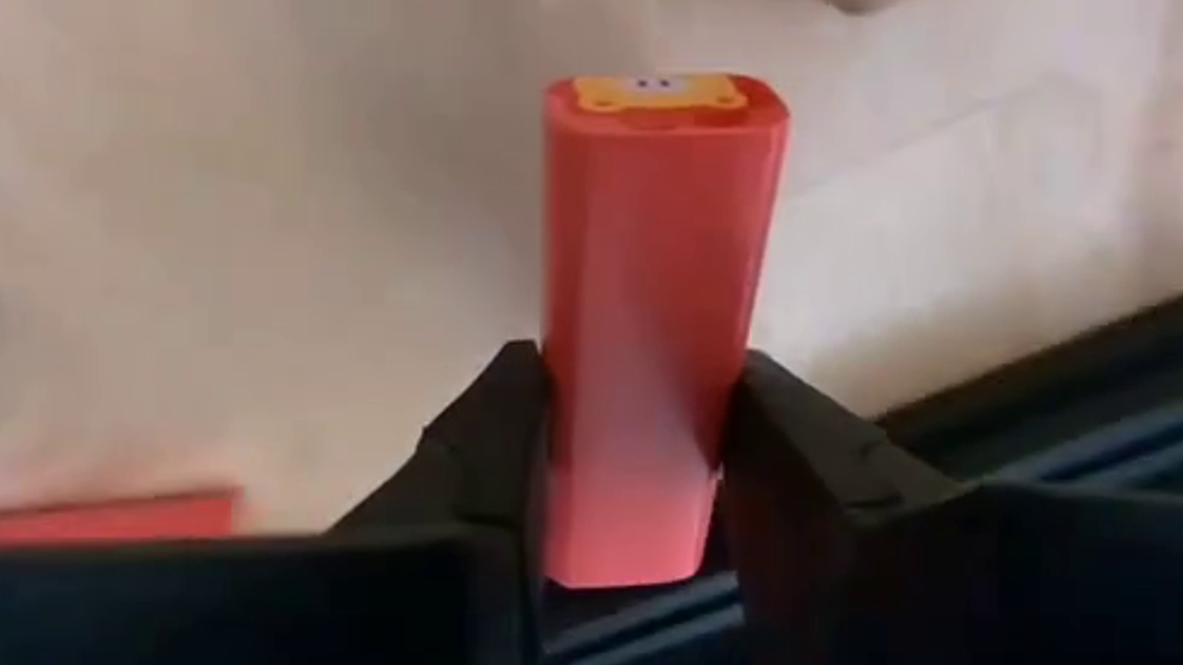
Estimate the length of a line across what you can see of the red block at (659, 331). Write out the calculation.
Actual size ≈ 2.2 cm
Edge pixels: (545, 330), (748, 332)
Size in pixels = √((748 - 545)² + (332 - 330)²) = 203 px
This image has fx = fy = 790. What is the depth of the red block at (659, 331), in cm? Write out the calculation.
Depth = focal length · actual size / size in pixels = 790 · 2.2 / 203 = 8.6 cm
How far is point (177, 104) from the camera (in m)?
0.11
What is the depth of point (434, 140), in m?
0.12
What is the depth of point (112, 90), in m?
0.11
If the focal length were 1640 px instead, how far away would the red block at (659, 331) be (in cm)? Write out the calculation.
Depth = focal length · actual size / size in pixels = 1640 · 2.2 / 203 = 17.8 cm
